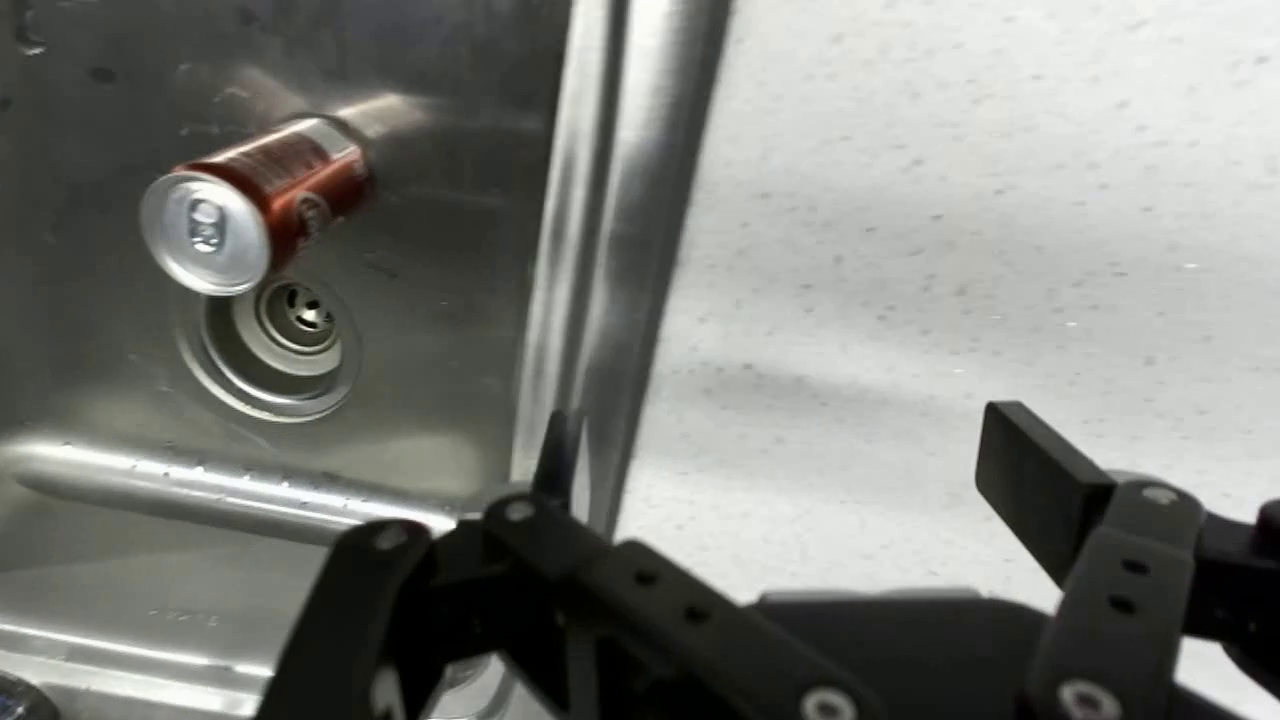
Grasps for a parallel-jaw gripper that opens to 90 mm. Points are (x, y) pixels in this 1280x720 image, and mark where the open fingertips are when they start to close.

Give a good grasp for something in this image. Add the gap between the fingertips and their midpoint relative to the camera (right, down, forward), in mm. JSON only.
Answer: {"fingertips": [[186, 135], [301, 284]], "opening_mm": 77, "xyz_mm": [-180, -62, 329]}

